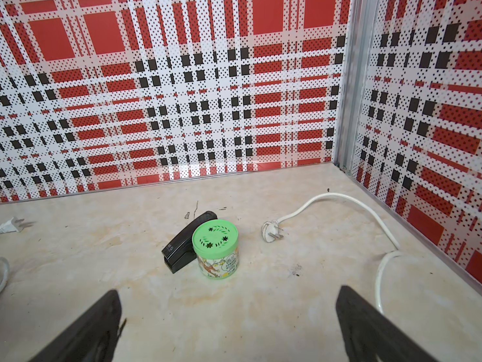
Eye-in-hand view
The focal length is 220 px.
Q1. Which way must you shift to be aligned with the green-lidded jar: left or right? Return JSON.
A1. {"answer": "left"}

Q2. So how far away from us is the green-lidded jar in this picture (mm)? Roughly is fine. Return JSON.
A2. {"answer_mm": 318}

